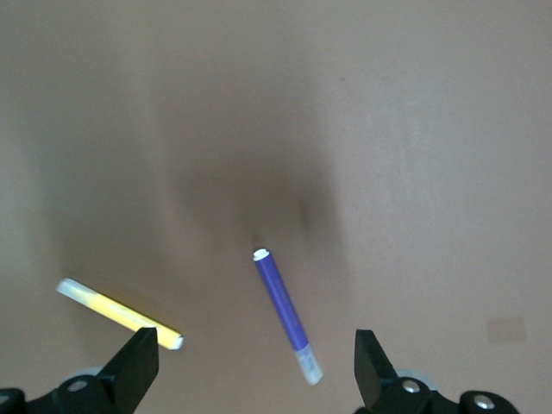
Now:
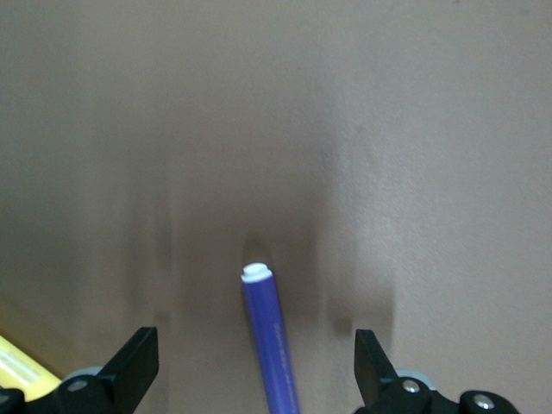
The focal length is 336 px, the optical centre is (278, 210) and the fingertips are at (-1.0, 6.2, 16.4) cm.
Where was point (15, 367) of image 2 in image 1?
[130, 317]
